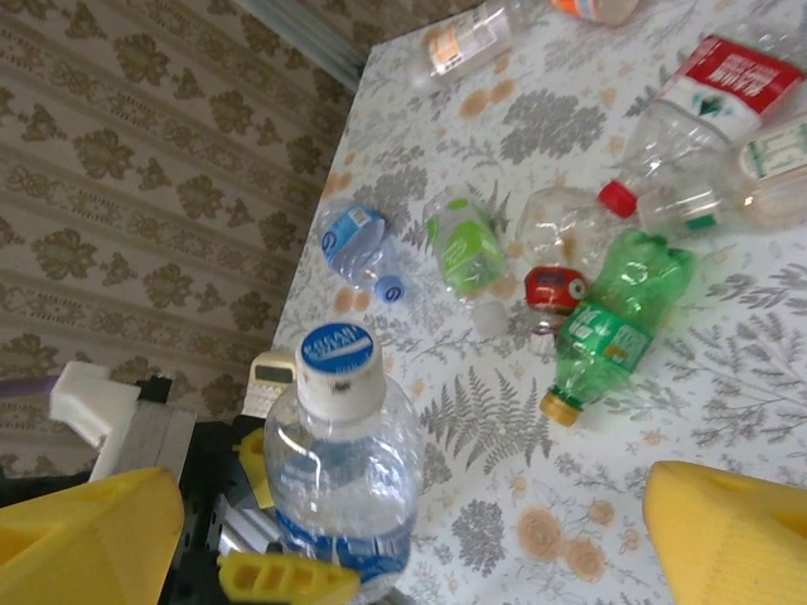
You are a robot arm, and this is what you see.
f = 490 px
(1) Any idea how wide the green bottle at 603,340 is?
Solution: 5.6 cm
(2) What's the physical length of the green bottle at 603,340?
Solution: 15.8 cm
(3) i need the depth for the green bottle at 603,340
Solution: 35.7 cm
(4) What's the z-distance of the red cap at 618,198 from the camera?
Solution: 40.4 cm
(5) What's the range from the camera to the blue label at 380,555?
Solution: 21.9 cm
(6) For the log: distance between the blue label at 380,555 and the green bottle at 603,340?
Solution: 22.4 cm
